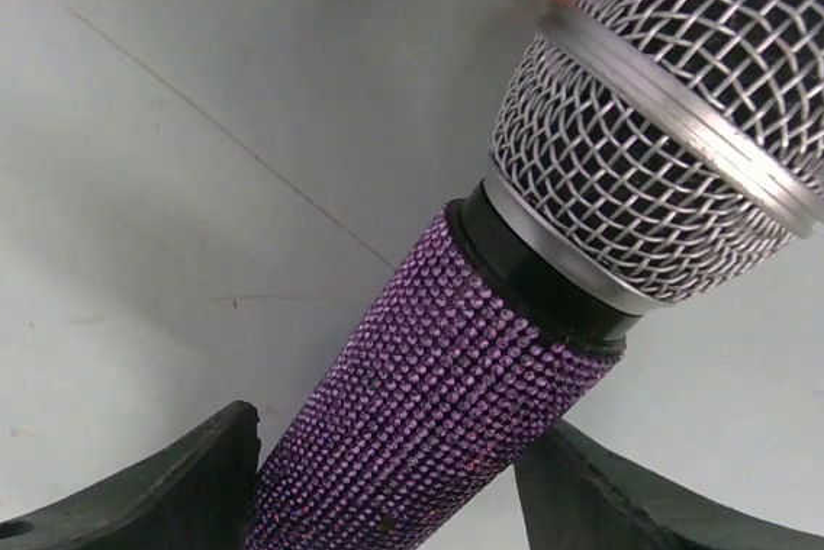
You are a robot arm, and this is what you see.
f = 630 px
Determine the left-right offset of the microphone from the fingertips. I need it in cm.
right 3.7

